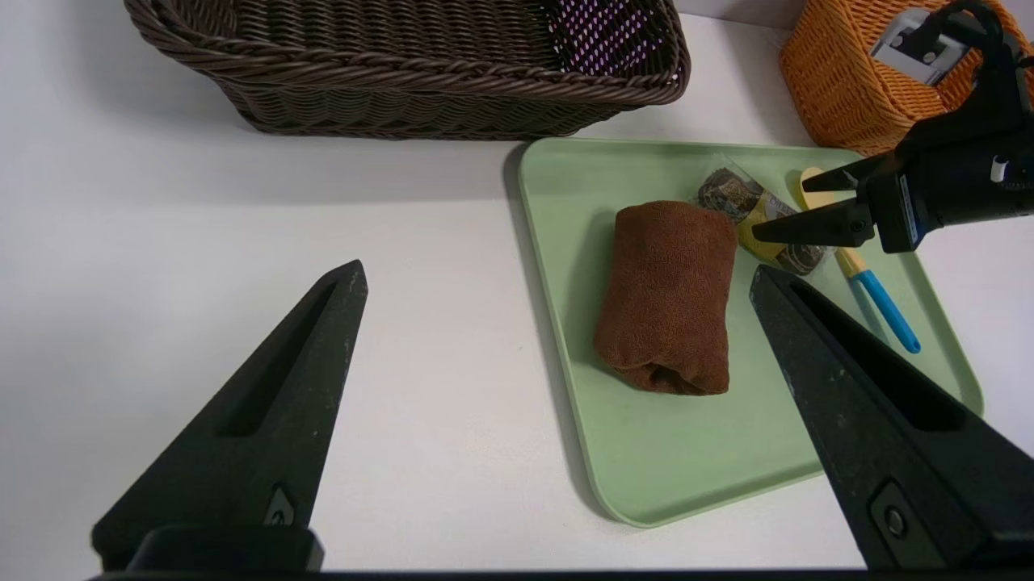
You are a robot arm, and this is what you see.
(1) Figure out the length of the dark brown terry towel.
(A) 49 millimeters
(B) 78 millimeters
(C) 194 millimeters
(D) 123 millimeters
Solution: D
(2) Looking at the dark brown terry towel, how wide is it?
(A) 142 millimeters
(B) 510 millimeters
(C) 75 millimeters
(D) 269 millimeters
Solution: C
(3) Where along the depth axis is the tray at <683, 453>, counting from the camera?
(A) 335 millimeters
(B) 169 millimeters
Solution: A
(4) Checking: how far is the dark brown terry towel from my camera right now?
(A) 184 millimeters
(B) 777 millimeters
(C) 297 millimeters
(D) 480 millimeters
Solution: C
